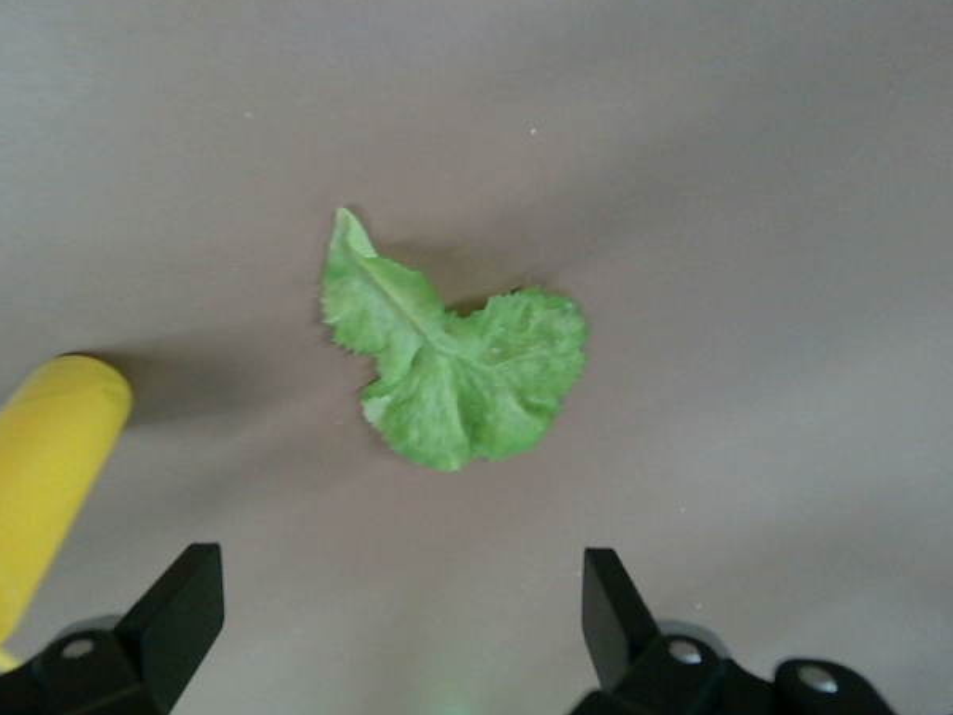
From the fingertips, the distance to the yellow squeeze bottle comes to 15.0 cm.
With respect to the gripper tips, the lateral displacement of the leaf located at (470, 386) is 2.5 cm to the right.
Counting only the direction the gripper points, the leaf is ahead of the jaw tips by 17.5 cm.
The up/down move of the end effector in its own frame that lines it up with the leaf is 1.3 cm up.
